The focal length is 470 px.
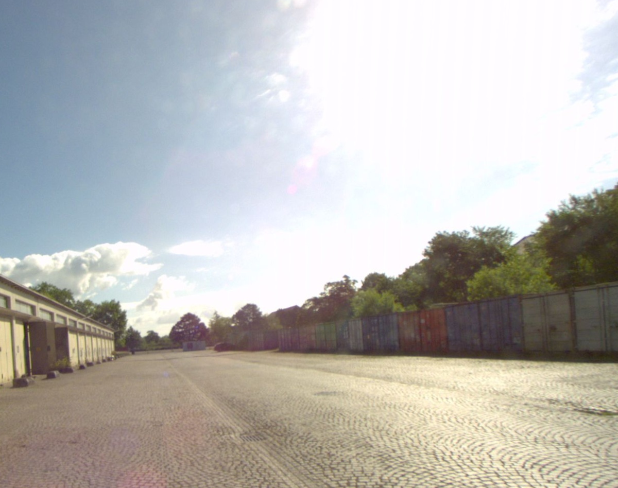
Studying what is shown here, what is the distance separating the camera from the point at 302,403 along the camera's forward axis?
39.4 feet

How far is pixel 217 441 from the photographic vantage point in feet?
26.5

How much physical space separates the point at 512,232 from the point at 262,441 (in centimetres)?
6162

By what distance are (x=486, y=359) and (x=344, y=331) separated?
17.3 m

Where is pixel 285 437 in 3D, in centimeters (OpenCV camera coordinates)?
(-44, 348, 817)

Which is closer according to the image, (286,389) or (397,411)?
(397,411)

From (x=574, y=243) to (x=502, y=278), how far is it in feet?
60.8

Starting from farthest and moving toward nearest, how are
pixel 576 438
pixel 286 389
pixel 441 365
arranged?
pixel 441 365, pixel 286 389, pixel 576 438

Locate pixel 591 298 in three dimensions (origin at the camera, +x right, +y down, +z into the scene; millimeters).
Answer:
(9862, 2324, 20382)

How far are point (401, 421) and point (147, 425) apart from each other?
16.9 ft

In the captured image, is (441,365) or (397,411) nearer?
(397,411)

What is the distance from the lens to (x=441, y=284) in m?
65.4

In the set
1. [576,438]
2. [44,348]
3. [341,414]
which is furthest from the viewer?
[44,348]

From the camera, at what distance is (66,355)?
33.9 metres

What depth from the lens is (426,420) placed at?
30.4ft

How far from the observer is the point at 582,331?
2059 cm

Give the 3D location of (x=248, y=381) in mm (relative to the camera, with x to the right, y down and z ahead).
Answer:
(-2583, 5734, 19126)

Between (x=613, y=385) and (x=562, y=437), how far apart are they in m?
6.83

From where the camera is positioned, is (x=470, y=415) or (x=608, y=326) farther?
(x=608, y=326)

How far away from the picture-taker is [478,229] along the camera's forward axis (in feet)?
218

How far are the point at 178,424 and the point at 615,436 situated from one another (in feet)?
24.2

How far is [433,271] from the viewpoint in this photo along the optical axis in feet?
208

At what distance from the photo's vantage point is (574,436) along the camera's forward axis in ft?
26.0
